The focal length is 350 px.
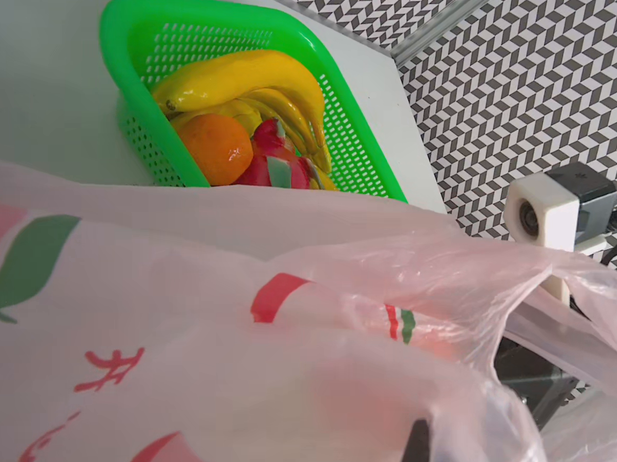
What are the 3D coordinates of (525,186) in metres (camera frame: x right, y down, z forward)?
(0.107, -0.021, 0.154)

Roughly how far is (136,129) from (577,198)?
14.21 inches

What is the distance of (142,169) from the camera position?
1.313 feet

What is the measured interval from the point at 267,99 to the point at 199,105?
84mm

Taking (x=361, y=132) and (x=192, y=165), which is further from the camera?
(x=361, y=132)

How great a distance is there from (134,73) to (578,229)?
0.318 metres

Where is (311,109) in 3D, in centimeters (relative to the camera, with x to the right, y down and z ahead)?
(0.9, -13.2, 43.3)

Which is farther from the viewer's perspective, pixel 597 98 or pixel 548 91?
pixel 548 91

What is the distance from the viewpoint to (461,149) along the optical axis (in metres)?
0.779

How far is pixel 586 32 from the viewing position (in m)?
0.557

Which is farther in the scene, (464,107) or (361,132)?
(464,107)

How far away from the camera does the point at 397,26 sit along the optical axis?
763 mm

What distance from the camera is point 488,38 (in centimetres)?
69.6

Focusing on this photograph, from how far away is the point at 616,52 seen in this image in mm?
526

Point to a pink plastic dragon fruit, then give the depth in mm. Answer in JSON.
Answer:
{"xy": [275, 162], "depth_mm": 361}

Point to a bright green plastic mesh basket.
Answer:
(207,7)

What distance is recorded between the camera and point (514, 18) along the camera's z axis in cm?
65.0

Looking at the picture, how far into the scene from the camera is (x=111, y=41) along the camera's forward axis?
0.312 m

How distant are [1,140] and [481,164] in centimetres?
73.9
